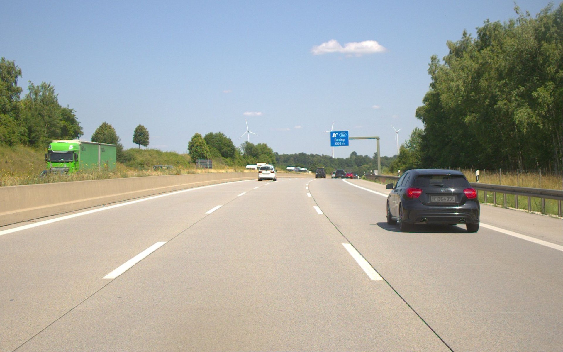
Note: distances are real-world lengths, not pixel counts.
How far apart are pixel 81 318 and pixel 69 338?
1104mm

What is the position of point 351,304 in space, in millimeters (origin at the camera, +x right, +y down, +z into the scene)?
(784, 1425, 10934)

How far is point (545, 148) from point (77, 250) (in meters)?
63.7

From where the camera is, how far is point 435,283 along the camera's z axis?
13.0 m

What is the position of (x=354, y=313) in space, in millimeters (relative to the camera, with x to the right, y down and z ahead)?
(765, 1432, 10281)

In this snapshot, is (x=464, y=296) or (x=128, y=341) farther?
(x=464, y=296)

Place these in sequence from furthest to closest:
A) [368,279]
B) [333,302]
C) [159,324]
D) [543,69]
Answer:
[543,69]
[368,279]
[333,302]
[159,324]

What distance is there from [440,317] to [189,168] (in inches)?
2127

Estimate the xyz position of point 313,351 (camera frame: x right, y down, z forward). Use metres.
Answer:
(0.28, 1.44, 8.15)

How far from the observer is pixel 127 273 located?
540 inches

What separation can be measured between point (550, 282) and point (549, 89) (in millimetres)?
59845

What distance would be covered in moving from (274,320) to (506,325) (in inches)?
88.3

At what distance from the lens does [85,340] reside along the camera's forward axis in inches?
335

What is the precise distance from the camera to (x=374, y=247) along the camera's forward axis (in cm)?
1829

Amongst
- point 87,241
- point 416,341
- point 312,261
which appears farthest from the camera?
point 87,241

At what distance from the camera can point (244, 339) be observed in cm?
870

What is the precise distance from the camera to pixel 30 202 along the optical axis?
83.7 ft

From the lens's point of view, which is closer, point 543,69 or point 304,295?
point 304,295

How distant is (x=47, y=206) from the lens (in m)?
27.3

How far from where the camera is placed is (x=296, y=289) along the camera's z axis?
1225 cm

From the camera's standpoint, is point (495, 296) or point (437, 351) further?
point (495, 296)

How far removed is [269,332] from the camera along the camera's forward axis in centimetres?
904

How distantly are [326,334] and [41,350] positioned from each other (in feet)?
8.20
